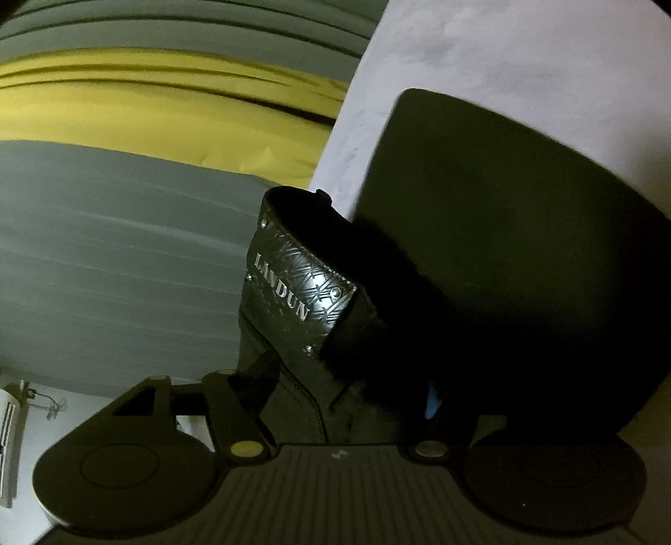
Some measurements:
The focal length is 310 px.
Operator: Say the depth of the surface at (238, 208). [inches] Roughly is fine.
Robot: From the lens, the surface at (238, 208) is about 39 in away.
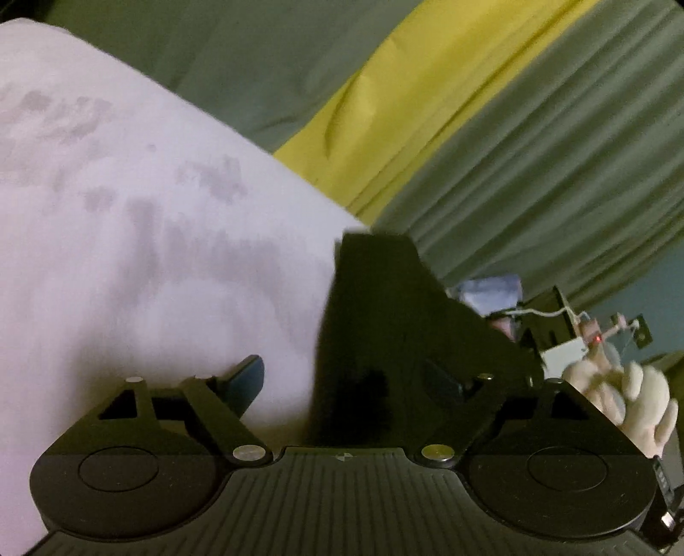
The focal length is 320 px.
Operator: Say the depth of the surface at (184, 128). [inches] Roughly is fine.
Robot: From the lens, the surface at (184, 128) is about 10 in away.
